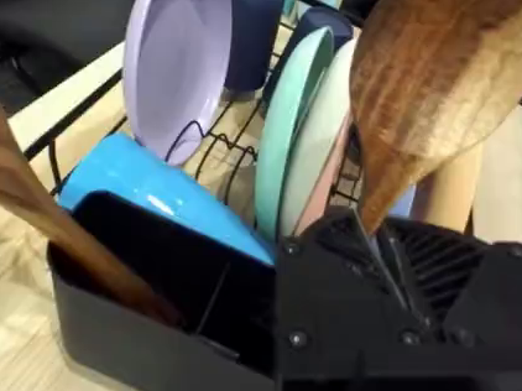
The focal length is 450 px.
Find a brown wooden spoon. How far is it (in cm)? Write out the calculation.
Position in the image: (437, 76)
Opposite edges: (351, 66), (494, 129)
Apparent size = sqrt((494 - 351)**2 + (129 - 66)**2) = 156 px
Physical size ~ 6.6 cm
Distance from the camera = focal length * physical size / apparent size = 450 * 6.6 / 156 = 19.0 cm
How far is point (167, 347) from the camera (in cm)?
19.7
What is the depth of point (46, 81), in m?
1.319
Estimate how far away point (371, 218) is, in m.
0.199
